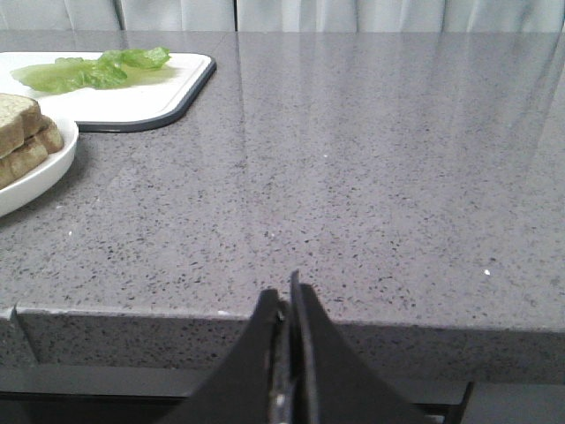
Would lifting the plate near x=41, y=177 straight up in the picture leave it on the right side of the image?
no

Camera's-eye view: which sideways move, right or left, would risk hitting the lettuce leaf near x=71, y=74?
left

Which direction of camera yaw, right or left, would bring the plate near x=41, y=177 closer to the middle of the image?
left

